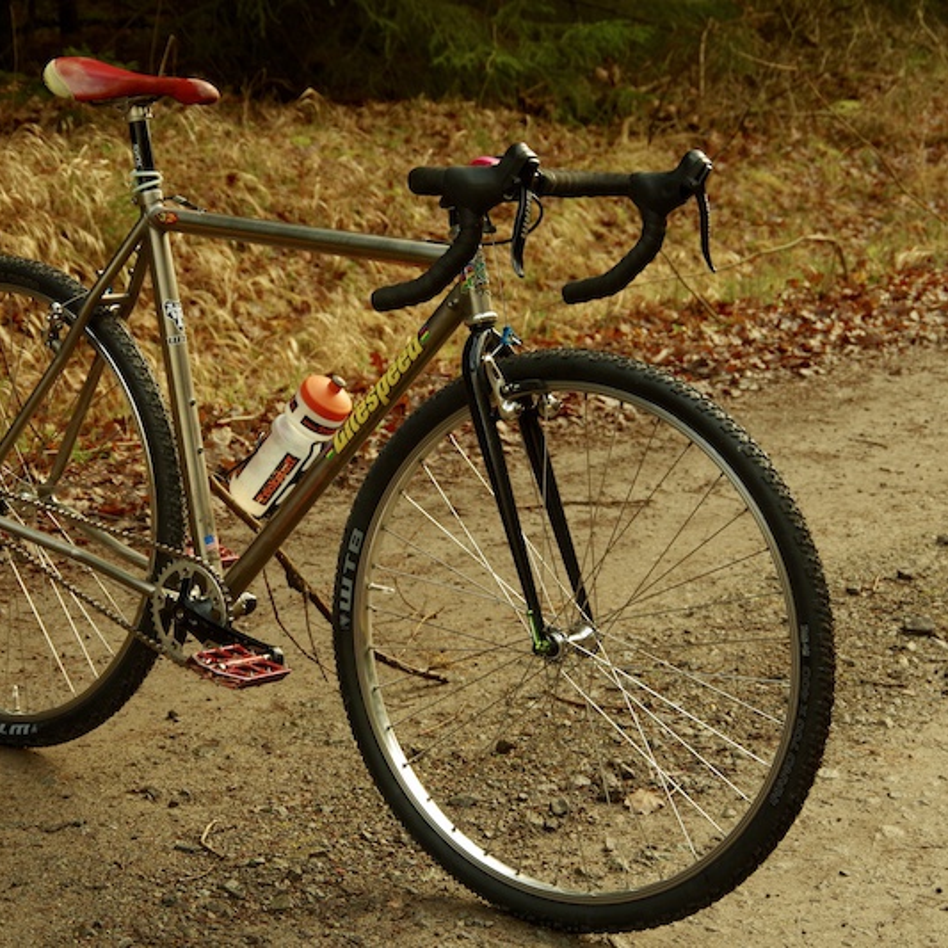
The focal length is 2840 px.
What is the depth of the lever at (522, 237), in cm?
317.3
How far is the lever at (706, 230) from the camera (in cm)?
350.0
